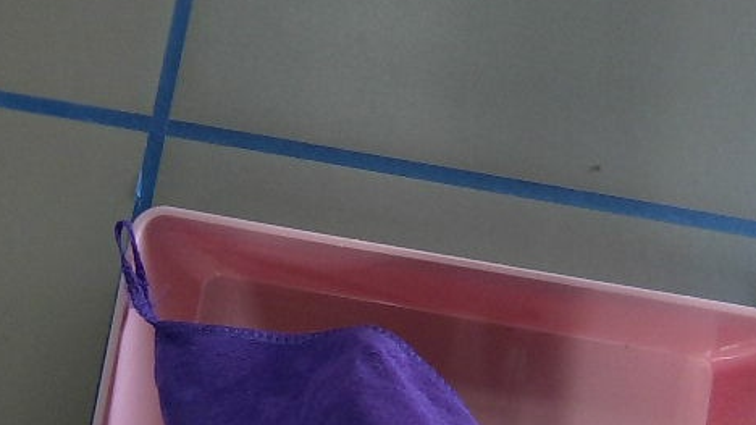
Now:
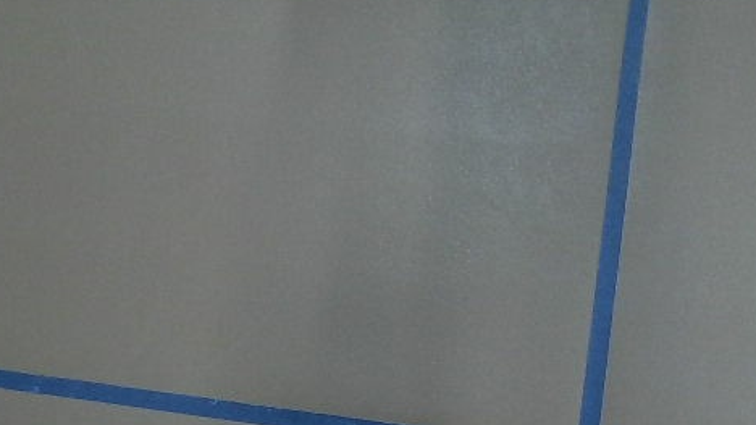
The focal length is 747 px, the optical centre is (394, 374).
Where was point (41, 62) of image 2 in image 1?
out of view
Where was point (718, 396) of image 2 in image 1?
[270, 78]
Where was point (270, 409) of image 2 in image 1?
out of view
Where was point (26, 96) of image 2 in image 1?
out of view
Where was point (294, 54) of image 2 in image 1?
out of view
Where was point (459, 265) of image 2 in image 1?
out of view
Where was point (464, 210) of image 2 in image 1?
out of view
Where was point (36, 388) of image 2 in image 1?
out of view
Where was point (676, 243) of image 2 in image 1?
out of view
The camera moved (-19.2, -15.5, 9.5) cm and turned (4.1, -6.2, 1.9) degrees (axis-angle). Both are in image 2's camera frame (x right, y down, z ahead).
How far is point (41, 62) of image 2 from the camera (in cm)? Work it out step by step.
Match in image 1: out of view, so can't triangulate
Estimated depth ≈ 42.6 cm
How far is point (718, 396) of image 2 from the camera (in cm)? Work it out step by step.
Match in image 1: (270, 78)
Lens distortion: small
Corrected for the turn = (270, 78) rotated by (-4.1, 6.2, -1.9) degrees = (345, 144)
Disparity in x = 345 - 718 = -373 px
Pixels from centre = 345 - 394 = -49 px
Depth = (focal length · move right - pixels from centre · move ahead) / disparity = (747 · (-19.2) - (-49) · 9.5) / (-373) = (-14342.4 - (-465.5)) / (-373) = -13876.9 / (-373) = 37.2 cm
